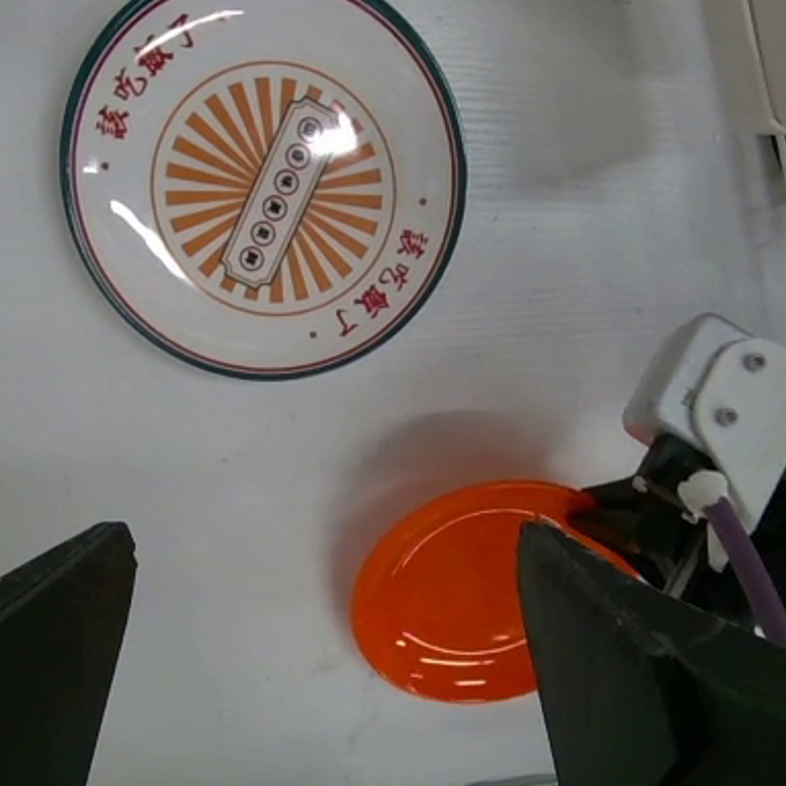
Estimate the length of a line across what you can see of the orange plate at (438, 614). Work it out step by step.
Actual span ≈ 12.3 cm
Edges: (426, 697), (492, 483)
Span in the image = √((492 - 426)² + (697 - 483)²) = 224 px
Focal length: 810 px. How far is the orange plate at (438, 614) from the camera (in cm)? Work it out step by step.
Depth = focal length · actual span / span in the image = 810 · 12.3 / 224 = 44.5 cm
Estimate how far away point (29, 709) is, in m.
0.10
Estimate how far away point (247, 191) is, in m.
0.36
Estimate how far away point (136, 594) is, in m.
0.41
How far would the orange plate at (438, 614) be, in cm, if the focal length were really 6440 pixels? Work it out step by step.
Depth = focal length · actual span / span in the image = 6440 · 12.3 / 224 = 353.6 cm
